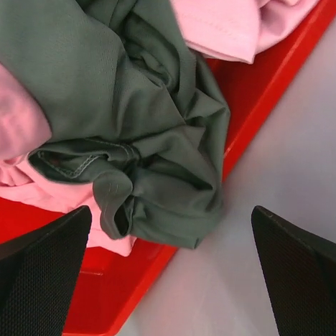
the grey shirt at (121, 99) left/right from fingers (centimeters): left: 2.7
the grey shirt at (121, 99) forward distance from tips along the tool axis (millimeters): 51
